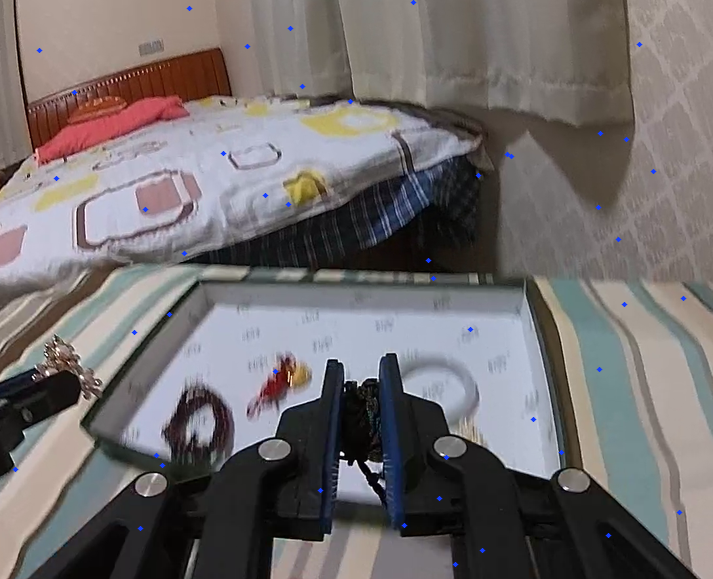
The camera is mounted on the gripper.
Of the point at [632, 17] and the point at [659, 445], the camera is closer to the point at [659, 445].
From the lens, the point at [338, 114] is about 101.0 cm away.
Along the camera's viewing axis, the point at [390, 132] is 85.1 cm out.
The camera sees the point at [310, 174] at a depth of 74.9 cm.
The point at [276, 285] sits 38.2 cm from the camera.
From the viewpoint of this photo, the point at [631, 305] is 35.7 cm away.
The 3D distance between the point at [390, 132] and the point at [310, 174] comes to 23.2 cm.
